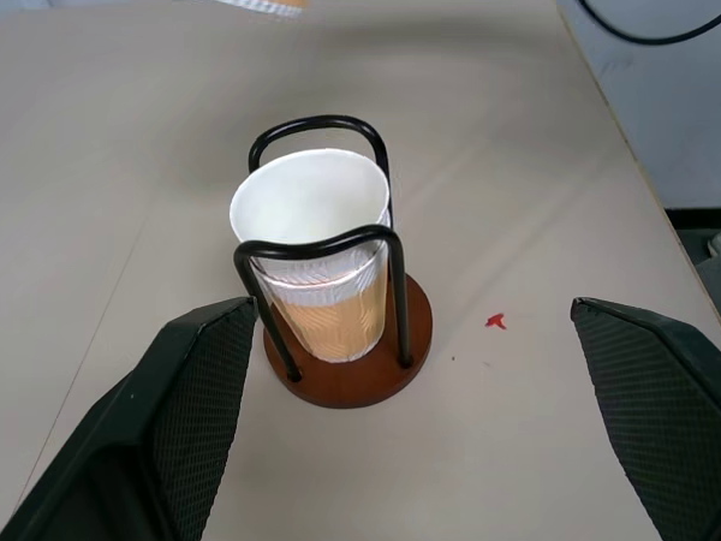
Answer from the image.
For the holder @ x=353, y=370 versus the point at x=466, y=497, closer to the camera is the point at x=466, y=497.
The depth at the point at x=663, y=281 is 0.299 m.
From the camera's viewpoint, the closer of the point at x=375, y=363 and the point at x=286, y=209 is the point at x=286, y=209.
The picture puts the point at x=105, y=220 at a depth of 0.403 m.
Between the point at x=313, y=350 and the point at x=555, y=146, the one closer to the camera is the point at x=313, y=350.
